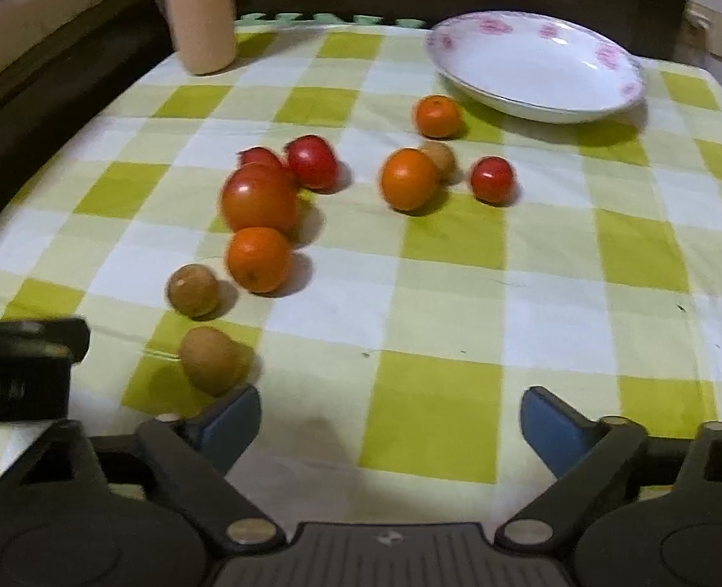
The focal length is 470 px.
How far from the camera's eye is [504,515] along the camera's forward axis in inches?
6.49

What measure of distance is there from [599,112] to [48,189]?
1.330ft

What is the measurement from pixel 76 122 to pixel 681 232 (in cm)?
49.7

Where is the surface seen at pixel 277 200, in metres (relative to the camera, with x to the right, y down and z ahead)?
(-0.043, -0.047, 0.236)

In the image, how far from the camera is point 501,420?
19.1cm

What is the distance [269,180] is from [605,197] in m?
0.209

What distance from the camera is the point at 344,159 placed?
0.304 meters

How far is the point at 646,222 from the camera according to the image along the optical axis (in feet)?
0.843

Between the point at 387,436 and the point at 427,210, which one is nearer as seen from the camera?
the point at 387,436

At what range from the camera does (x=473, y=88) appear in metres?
0.296

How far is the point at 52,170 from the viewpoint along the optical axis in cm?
31.1

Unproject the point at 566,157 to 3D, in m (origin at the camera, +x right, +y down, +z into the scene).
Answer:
(0.143, -0.095, 0.299)

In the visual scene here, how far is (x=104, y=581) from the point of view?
0.043 meters

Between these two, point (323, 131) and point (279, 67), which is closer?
point (323, 131)

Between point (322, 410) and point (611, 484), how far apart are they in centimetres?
14.6

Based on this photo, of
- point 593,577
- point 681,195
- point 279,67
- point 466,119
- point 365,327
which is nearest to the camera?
point 593,577

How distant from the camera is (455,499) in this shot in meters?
0.171

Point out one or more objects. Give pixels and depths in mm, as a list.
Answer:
- cloth-covered table (511, 286): 235 mm
- small tomato (492, 180): 261 mm
- round fruit (440, 158): 271 mm
- empty plate (537, 65): 365 mm
- large tomato (260, 201): 232 mm
